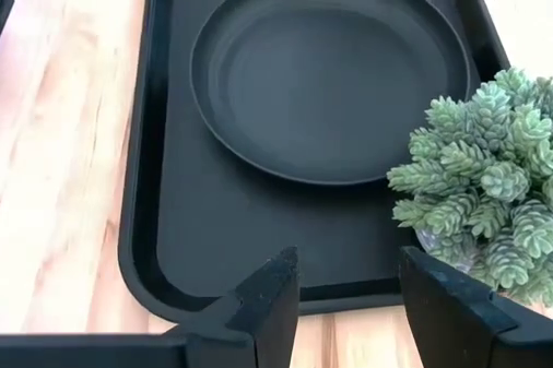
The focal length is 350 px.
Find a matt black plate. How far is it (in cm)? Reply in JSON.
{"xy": [321, 72], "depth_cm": 35.1}
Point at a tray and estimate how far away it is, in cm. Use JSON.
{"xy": [212, 213], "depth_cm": 29.5}
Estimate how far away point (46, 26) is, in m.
0.372
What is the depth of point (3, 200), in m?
0.296
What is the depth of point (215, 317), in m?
0.063
